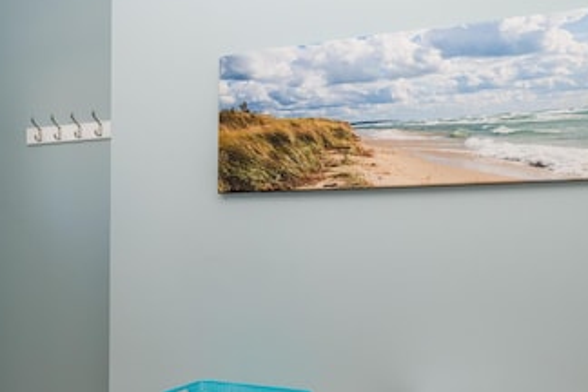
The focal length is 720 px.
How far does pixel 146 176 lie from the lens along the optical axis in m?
2.19

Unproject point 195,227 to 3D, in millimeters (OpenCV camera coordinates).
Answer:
(-297, 95, 2126)

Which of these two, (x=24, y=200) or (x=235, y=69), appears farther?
(x=24, y=200)

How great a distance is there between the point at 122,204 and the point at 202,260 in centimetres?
33

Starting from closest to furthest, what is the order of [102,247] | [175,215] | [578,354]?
1. [578,354]
2. [175,215]
3. [102,247]

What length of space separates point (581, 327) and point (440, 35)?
31.3 inches

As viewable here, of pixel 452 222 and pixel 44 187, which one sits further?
pixel 44 187

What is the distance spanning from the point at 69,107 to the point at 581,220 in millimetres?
1951

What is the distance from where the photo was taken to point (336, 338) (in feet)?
6.48

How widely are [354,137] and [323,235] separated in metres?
0.28

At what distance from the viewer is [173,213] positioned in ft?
7.05

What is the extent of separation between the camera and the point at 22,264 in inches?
114

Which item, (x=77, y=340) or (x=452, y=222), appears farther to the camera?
(x=77, y=340)

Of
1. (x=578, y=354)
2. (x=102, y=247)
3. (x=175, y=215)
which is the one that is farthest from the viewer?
(x=102, y=247)

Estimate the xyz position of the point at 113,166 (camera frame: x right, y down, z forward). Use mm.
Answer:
(-567, -96, 2211)

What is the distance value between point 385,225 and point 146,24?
959 mm

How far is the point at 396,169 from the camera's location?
6.35 feet

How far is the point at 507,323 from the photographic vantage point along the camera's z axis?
6.07 ft

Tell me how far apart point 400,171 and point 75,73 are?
1.55m

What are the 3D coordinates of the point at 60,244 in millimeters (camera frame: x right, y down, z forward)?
(-956, 194, 2839)

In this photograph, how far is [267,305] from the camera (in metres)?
2.04

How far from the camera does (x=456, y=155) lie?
189 cm

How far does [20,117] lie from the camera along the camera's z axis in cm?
295
